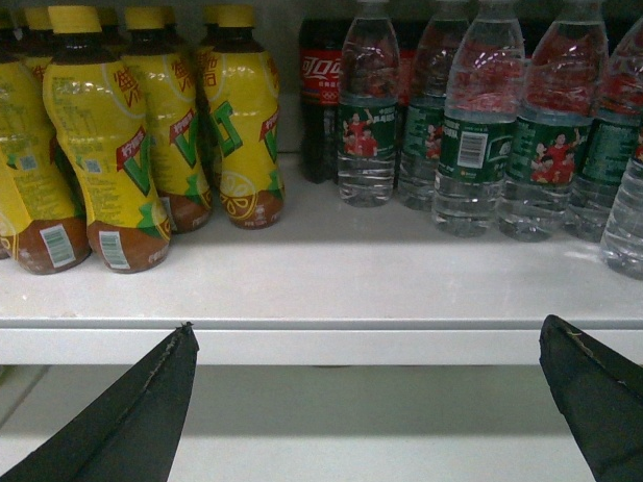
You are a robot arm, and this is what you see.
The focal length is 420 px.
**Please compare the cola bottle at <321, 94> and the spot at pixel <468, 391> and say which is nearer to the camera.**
Going with the cola bottle at <321, 94>.

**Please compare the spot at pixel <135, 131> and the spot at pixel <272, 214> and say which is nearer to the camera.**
Going with the spot at pixel <135, 131>.

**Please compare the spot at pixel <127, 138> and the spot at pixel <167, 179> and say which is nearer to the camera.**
Going with the spot at pixel <127, 138>.

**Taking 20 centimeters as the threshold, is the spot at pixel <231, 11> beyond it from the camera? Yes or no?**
yes

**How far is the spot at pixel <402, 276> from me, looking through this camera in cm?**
I'd say 36.1 centimeters.

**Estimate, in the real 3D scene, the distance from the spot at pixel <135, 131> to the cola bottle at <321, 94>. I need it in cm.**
About 22.3 centimeters.

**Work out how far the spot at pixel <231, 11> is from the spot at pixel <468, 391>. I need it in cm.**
Just about 52.5 centimeters.

